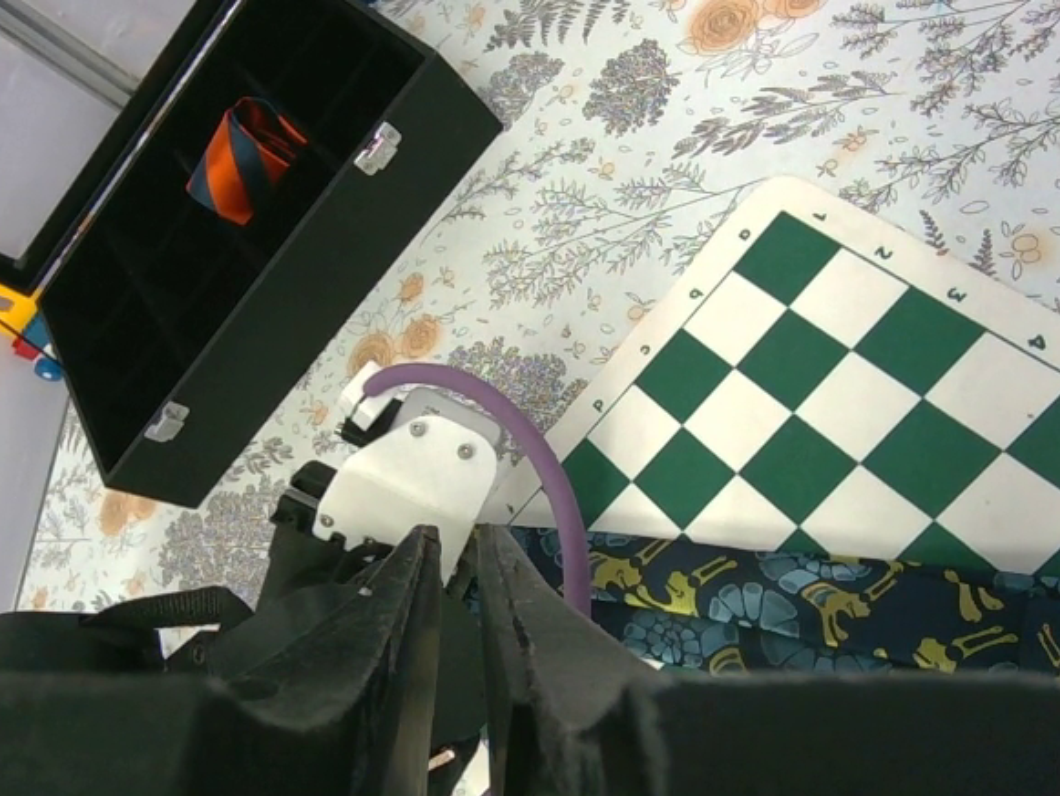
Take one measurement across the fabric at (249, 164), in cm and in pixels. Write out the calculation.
Actual size ~ 5.0 cm
Opposite edges: (214, 138), (275, 184)
Apparent size = sqrt((275 - 214)**2 + (184 - 138)**2) = 76 px
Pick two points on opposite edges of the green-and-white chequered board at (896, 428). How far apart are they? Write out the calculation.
Actual size ~ 14.3 cm
Opposite edges: (884, 557), (914, 239)
Apparent size = sqrt((914 - 884)**2 + (557 - 239)**2) = 319 px
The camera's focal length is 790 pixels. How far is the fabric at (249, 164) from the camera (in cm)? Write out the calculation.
Distance from the camera = focal length * actual size / apparent size = 790 * 5.0 / 76 = 52.0 cm
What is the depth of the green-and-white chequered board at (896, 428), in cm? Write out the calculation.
Distance from the camera = focal length * actual size / apparent size = 790 * 14.3 / 319 = 35.4 cm
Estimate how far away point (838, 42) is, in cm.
39.6
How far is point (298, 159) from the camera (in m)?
0.545
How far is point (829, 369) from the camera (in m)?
0.355
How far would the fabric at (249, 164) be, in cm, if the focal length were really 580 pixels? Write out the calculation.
Distance from the camera = focal length * actual size / apparent size = 580 * 5.0 / 76 = 38.2 cm
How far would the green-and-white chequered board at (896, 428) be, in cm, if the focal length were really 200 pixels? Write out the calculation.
Distance from the camera = focal length * actual size / apparent size = 200 * 14.3 / 319 = 9.0 cm
